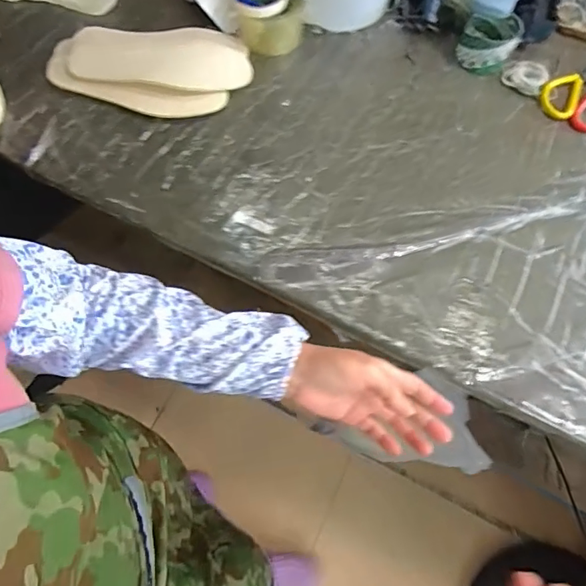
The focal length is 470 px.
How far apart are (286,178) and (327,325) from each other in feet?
0.712

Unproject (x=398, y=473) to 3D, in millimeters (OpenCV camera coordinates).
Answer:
(262, 447, 1223)

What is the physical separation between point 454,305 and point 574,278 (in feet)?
0.526

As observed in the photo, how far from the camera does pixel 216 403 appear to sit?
4.155ft

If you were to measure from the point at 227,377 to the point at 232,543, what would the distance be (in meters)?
0.442

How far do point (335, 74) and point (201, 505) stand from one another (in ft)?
2.420

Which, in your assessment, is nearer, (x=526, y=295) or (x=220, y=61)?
(x=526, y=295)

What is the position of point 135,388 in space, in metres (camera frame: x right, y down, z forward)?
(-0.421, 0.251, 1.252)

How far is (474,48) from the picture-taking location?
0.710 meters

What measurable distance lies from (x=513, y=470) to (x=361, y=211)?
2.527 feet

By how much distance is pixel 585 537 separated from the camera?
3.568 feet

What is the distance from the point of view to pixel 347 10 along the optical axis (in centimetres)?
71.9

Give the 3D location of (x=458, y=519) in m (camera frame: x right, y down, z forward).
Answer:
(0.392, 0.534, 1.178)

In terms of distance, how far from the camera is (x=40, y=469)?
26.5 centimetres

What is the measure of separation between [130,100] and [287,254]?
34.4cm

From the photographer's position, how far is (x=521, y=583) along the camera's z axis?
42.2cm

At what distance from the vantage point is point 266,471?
1.216 m

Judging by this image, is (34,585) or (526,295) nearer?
(34,585)

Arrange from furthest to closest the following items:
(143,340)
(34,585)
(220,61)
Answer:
(220,61) → (143,340) → (34,585)

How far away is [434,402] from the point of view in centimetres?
45.3

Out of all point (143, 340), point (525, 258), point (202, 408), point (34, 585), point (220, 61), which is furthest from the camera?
point (202, 408)

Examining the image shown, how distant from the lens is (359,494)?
1.196 meters

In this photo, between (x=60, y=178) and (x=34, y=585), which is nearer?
(x=34, y=585)
